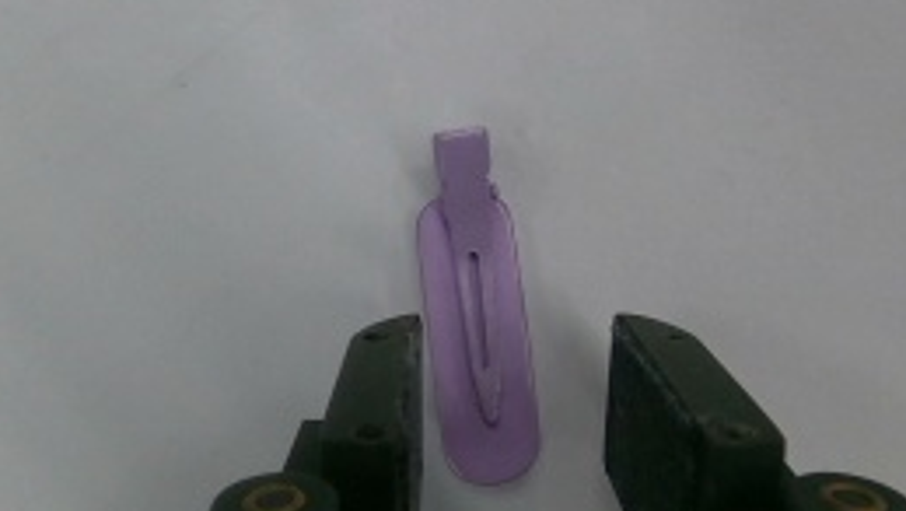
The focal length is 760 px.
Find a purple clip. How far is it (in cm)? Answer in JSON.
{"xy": [466, 229], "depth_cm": 11.6}
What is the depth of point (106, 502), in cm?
12.2
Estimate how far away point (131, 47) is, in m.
0.123
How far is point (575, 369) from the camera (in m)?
0.120
